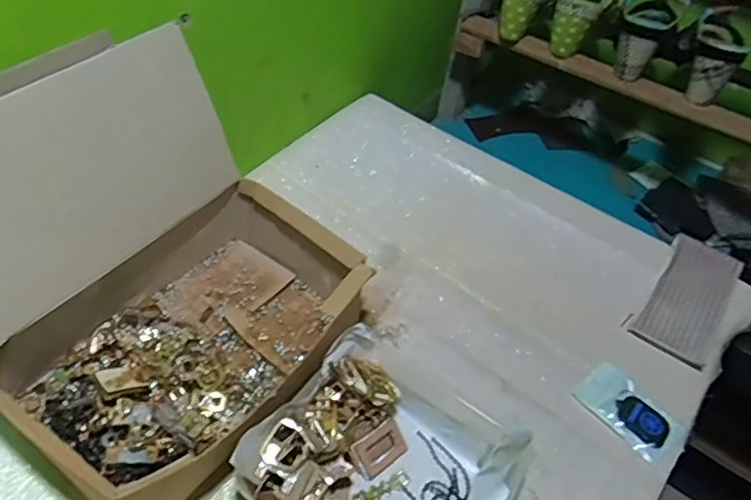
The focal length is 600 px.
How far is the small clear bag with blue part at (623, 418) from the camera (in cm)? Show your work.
Edges: (592, 370), (681, 447)
Actual span: about 12.4 cm
Apparent span = sqrt((681 - 592)^2 + (447 - 370)^2) = 118 px
Depth = focal length * actual span / apparent span = 600 * 12.4 / 118 = 63.1 cm
